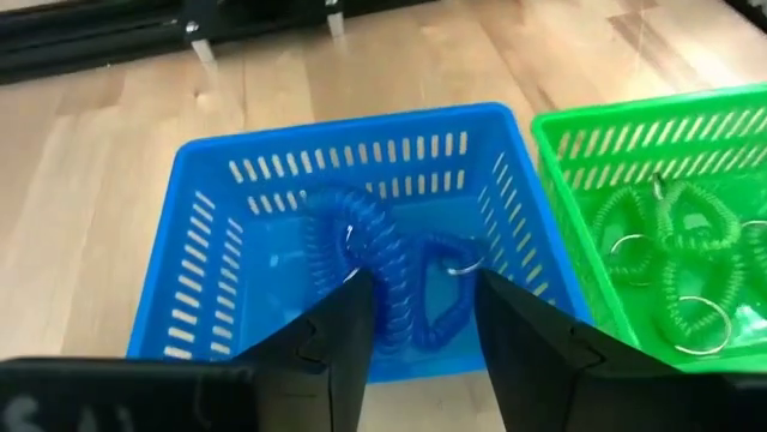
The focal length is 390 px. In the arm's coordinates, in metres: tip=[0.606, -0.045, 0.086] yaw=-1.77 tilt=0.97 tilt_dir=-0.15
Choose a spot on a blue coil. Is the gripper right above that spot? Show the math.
Blue coil: pixel (398, 256)
Going straight down, the gripper lands at: (424, 362)
Offset right in the image ~ -0.007 m
Offset up in the image ~ 0.013 m
Image right, in the arm's axes = (cos(yaw), sin(yaw)) = (cos(-1.77), sin(-1.77)) = (-0.198, -0.980)
Image up, in the arm's axes = (-sin(yaw), cos(yaw)) = (0.980, -0.198)
Move = offset right * image right + offset up * image up = -0.007 * (-0.198, -0.980) + 0.013 * (0.980, -0.198) = (0.014, 0.004) m
New position = tip + move = (0.606, -0.045) + (0.014, 0.004) = (0.620, -0.041) m
Distance to move = sqrt(0.014**2 + 0.004**2) = 0.015 m
Lined up (within 0.02 m)? 0.015 < 0.02, so yes
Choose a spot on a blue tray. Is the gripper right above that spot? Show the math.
Blue tray: pixel (438, 160)
Going straight down, the gripper lands at: (424, 362)
Offset right in the image ~ 0.012 m
Offset up in the image ~ 0.088 m
Image right, in the arm's axes = (cos(yaw), sin(yaw)) = (cos(-1.77), sin(-1.77)) = (-0.198, -0.980)
Image up, in the arm's axes = (-sin(yaw), cos(yaw)) = (0.980, -0.198)
Move = offset right * image right + offset up * image up = 0.012 * (-0.198, -0.980) + 0.088 * (0.980, -0.198) = (0.084, -0.029) m
New position = tip + move = (0.606, -0.045) + (0.084, -0.029) = (0.690, -0.074) m
Distance to move = sqrt(0.084**2 + (-0.029)**2) = 0.089 m
Lined up (within 0.02 m)? 0.089 >= 0.02, so no
